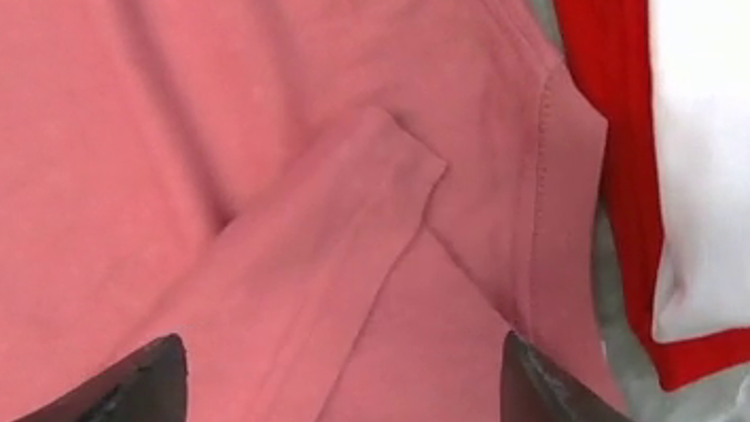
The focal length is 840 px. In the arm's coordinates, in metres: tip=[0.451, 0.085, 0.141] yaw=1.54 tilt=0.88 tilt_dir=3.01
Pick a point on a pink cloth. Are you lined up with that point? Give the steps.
Pink cloth: at (77, 54)
Going straight down, the gripper lands at: (313, 310)
Error right in the picture ~ -0.077 m
Error up in the picture ~ 0.084 m
Picture right, in the arm's axes = (cos(yaw), sin(yaw)) = (cos(1.54), sin(1.54)) = (0.031, 1.000)
Picture up, in the arm's axes = (-sin(yaw), cos(yaw)) = (-1.000, 0.031)
Move = error right * picture right + error up * picture up = -0.077 * (0.031, 1.000) + 0.084 * (-1.000, 0.031) = (-0.086, -0.074) m
Target = tip + move = (0.451, 0.085) + (-0.086, -0.074) = (0.365, 0.011) m
Distance to move = sqrt((-0.086)**2 + (-0.074)**2) = 0.113 m
Lined up (within 0.02 m)? 0.113 >= 0.02, so no
